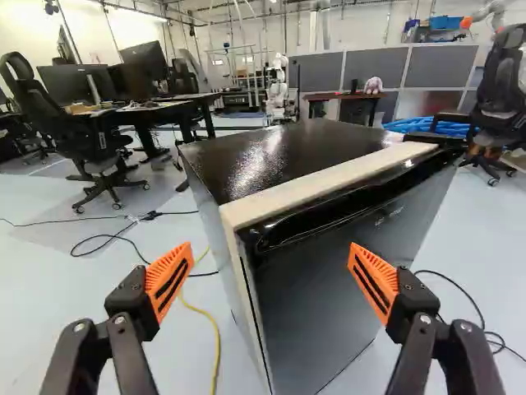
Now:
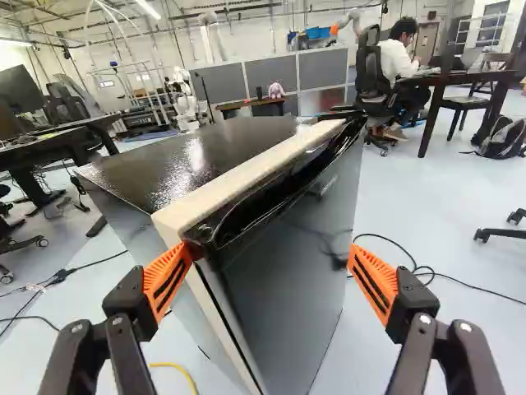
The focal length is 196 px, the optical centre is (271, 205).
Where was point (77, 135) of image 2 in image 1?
[186, 107]
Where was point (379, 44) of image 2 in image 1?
[521, 48]
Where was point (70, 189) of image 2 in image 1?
[172, 149]
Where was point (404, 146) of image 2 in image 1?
[523, 179]
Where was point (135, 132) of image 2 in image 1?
[229, 110]
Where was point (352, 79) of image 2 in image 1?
[476, 83]
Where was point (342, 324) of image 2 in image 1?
[369, 353]
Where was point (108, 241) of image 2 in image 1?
[189, 199]
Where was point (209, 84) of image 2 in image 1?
[305, 72]
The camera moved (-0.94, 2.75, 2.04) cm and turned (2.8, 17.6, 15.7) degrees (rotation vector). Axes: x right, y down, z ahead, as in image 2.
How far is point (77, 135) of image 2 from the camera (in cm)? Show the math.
In image 1: (186, 107)
Lens distortion: small
With the camera's turn undone = (186, 107) rotated by (-2.8, -17.6, -15.7) degrees = (74, 138)
Shift in x = 74 - 77 = -3 px, too small to triangulate
Depth by eye: about 134.9 cm
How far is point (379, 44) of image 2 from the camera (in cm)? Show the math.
In image 1: (521, 48)
Lens distortion: too large to triangulate
Depth by eye: about 181.9 cm
